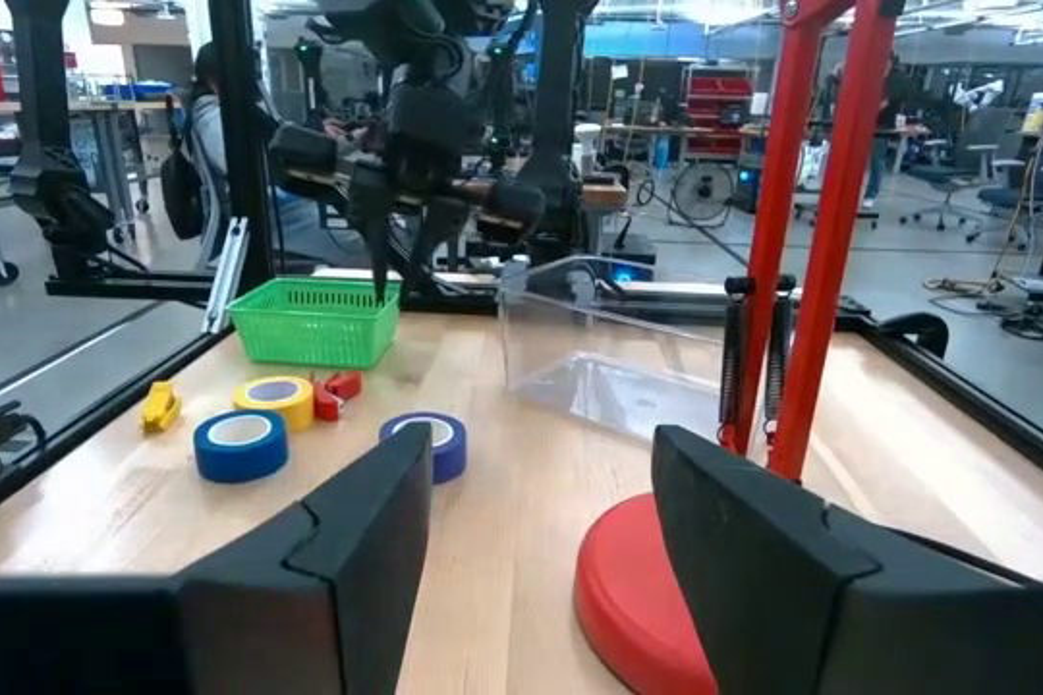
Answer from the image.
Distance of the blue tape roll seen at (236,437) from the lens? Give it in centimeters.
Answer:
42.9
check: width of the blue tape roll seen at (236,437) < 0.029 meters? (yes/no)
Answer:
No.
